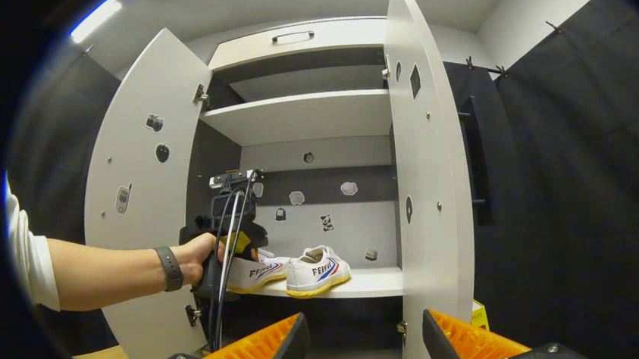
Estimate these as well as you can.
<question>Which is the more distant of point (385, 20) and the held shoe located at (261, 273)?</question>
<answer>point (385, 20)</answer>
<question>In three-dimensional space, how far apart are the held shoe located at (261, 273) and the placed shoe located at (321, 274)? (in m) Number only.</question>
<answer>0.122</answer>
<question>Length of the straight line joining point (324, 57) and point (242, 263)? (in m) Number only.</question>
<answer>0.613</answer>
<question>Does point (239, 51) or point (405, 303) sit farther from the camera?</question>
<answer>point (239, 51)</answer>
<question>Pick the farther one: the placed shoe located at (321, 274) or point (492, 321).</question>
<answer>point (492, 321)</answer>
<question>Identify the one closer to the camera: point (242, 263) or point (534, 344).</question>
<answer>point (242, 263)</answer>
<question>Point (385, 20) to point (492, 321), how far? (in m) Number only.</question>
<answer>1.320</answer>
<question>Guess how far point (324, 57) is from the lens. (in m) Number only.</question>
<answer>0.608</answer>
